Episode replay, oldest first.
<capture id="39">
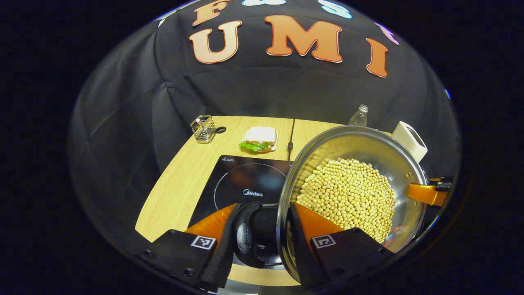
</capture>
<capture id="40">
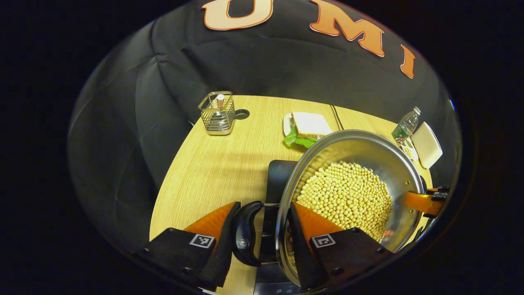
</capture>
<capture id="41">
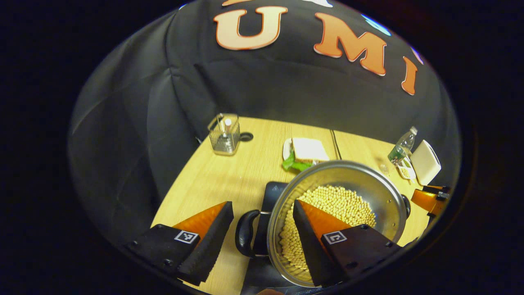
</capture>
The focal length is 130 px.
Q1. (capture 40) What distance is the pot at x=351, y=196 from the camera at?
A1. The depth is 15.0 centimeters.

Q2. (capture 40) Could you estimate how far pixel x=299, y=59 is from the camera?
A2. Somewhere near 32.7 centimeters.

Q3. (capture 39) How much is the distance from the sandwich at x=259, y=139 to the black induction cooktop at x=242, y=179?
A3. That's roughly 17.6 centimeters.

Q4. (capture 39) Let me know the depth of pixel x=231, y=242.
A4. Somewhere near 7.0 centimeters.

